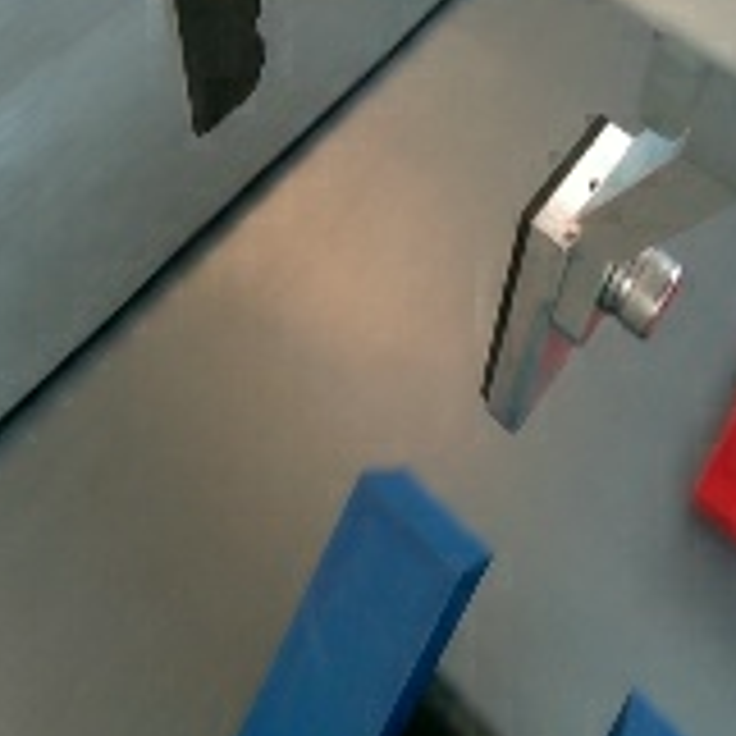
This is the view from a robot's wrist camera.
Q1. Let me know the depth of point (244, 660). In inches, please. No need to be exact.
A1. 10

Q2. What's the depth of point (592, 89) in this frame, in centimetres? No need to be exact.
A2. 39

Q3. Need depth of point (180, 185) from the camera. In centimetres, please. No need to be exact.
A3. 32

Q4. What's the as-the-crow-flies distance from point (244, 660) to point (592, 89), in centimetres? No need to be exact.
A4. 29

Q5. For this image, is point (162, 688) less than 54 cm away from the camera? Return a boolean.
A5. True

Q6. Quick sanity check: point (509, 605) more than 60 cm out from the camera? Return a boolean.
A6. False

